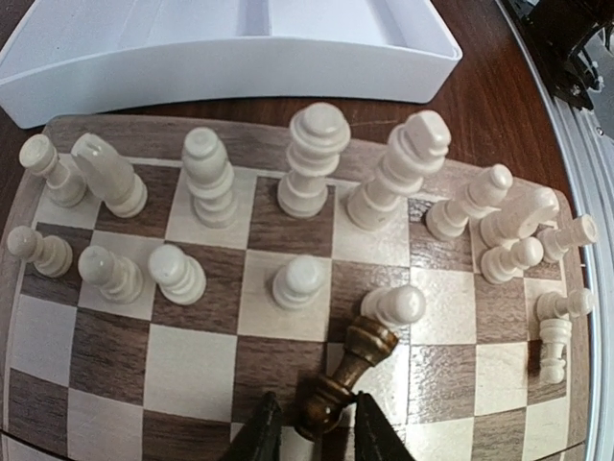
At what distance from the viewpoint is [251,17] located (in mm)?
182

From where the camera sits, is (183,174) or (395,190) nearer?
(395,190)

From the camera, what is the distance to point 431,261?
122 mm

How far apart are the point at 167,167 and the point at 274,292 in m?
0.065

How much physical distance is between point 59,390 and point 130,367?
0.107 feet

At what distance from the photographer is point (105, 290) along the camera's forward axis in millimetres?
87

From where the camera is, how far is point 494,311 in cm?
12.0

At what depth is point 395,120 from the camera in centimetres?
17.5

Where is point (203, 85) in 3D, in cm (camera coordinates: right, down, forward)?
(-5.7, -7.8, 14.6)

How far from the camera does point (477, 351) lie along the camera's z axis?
0.372 ft

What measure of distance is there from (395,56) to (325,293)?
0.121 meters

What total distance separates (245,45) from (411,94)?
0.326ft

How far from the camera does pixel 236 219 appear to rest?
114 millimetres

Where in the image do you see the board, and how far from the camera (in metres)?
(193, 360), 0.096 metres

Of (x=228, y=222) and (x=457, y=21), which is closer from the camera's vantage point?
(x=228, y=222)

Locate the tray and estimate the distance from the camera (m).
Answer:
(231, 67), 0.138 m

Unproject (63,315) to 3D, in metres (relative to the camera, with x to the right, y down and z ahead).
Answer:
(-0.092, 0.028, 0.091)

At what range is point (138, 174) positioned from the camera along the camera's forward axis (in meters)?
0.113
